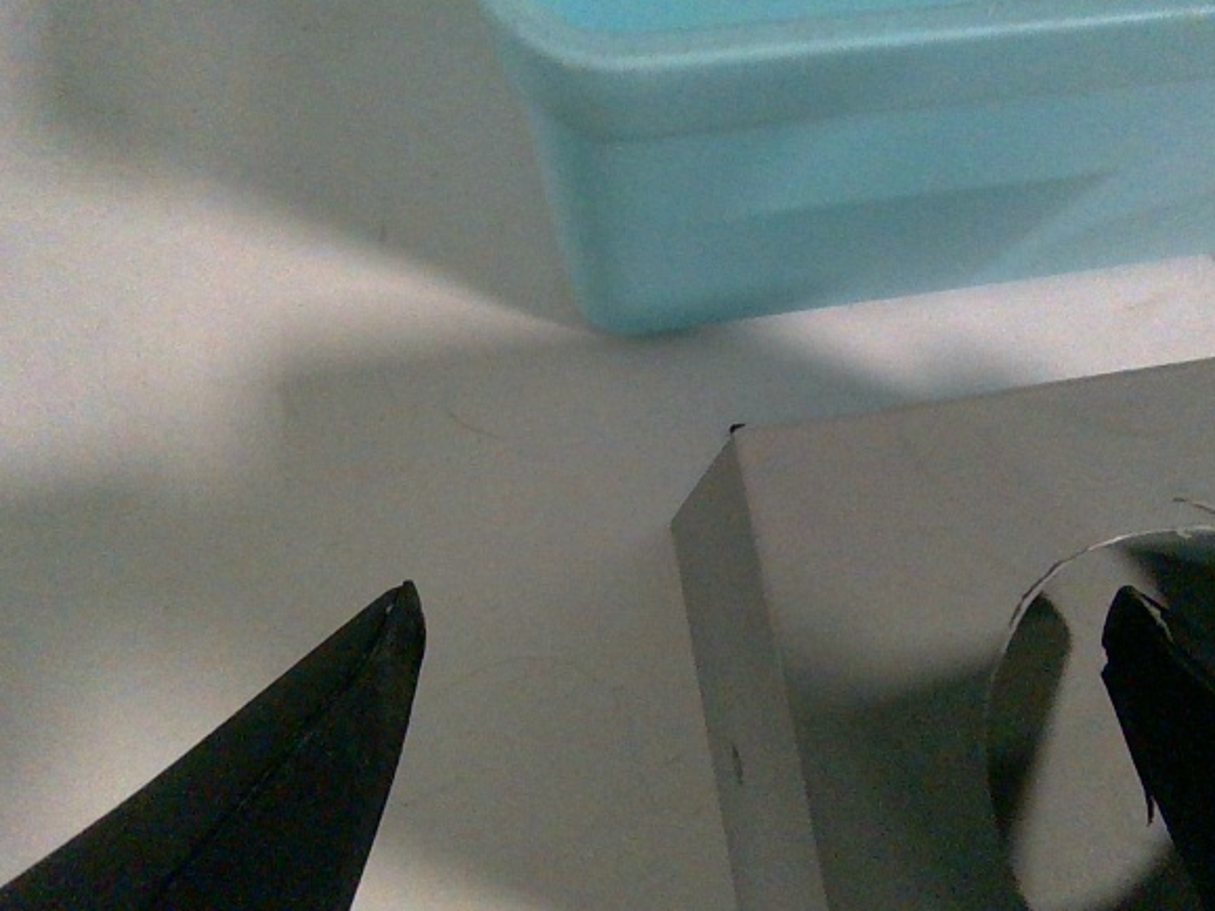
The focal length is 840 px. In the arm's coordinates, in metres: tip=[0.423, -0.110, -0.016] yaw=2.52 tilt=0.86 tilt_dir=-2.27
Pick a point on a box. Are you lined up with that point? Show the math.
Box: at (861, 555)
Where the gripper would land if lowered straight down: (744, 596)
Gap right in the picture ≈ 0.010 m
Gap up in the picture ≈ 0.003 m
Picture right, in the arm's axes = (cos(yaw), sin(yaw)) = (cos(2.52), sin(2.52)) = (-0.813, 0.582)
Picture up, in the arm's axes = (-sin(yaw), cos(yaw)) = (-0.582, -0.813)
Move = gap right * picture right + gap up * picture up = 0.010 * (-0.813, 0.582) + 0.003 * (-0.582, -0.813) = (-0.010, 0.003) m
Goal = tip + move = (0.423, -0.110) + (-0.010, 0.003) = (0.413, -0.107) m
Length of the move = sqrt((-0.010)^2 + 0.003^2) = 0.010 m
Lined up (within 0.02 m)? 0.010 < 0.02, so yes
